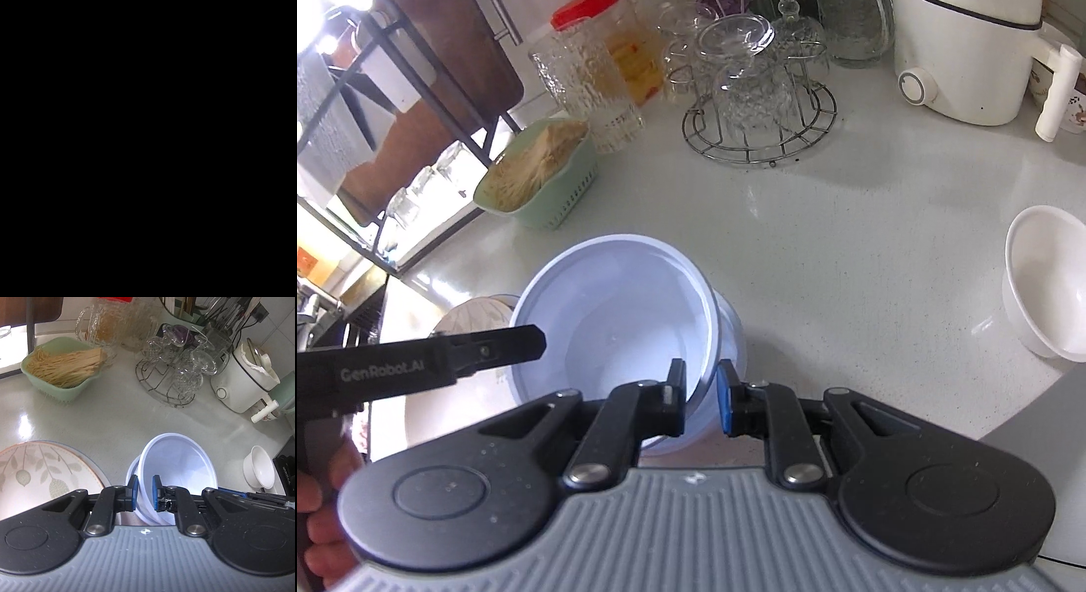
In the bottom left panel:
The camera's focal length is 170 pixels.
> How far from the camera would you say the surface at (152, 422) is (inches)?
It's roughly 13.4 in from the lens.
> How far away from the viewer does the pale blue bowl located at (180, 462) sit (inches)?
Maybe 8.5 in.
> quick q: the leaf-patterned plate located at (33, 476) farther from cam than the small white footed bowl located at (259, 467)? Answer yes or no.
No
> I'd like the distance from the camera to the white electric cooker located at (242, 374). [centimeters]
The depth is 38.6 cm.
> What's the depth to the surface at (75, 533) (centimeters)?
Looks like 5.4 cm.
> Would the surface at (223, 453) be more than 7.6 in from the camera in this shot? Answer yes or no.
Yes
